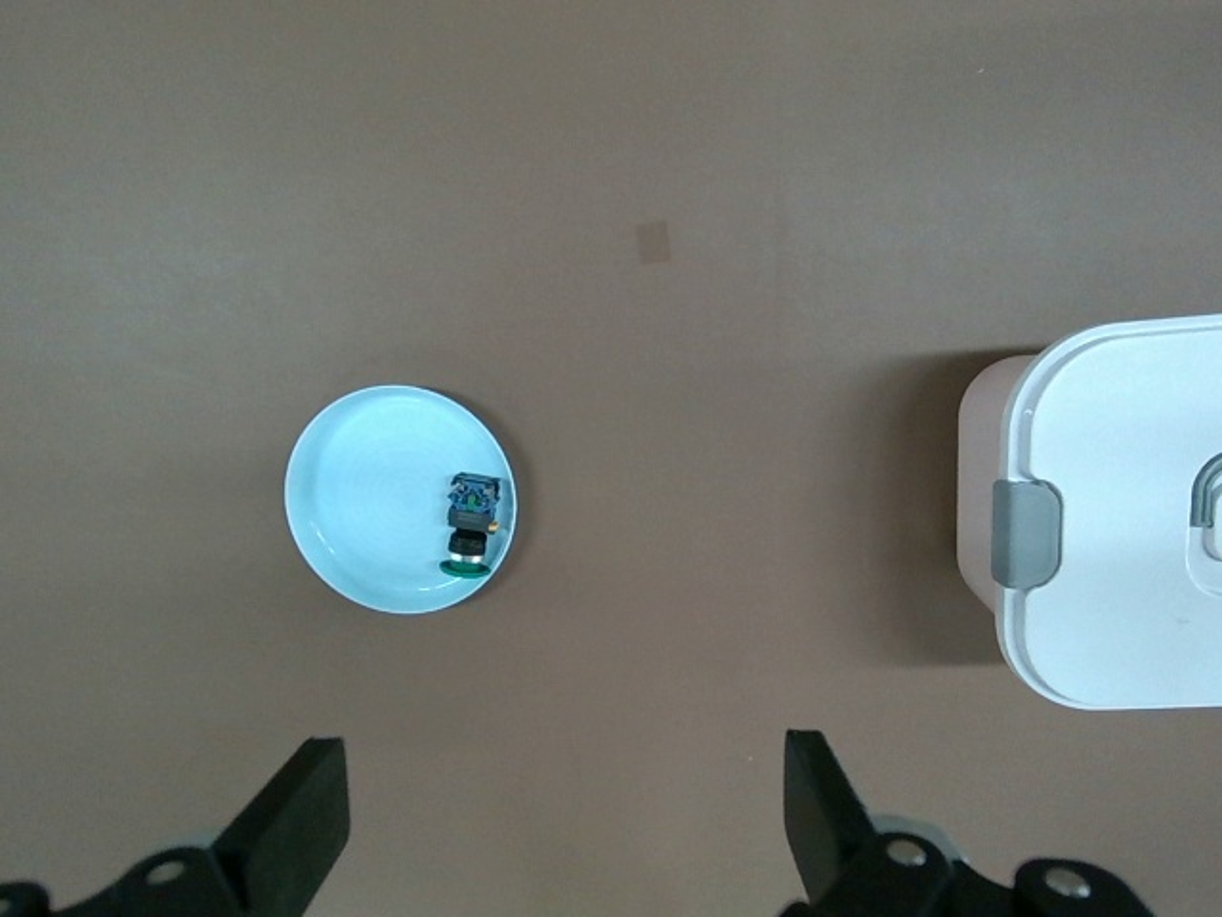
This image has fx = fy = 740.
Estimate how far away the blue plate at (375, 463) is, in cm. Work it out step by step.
Actual size ≈ 18.2 cm
Edges: (400, 386), (400, 612)
Size in the image = 612 − 386 = 226 px
Depth = focal length × actual size ÷ size in the image = 740 × 18.2 ÷ 226 = 59.6 cm
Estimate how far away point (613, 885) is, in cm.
65.2
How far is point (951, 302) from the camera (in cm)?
56.0
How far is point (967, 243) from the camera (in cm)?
55.2
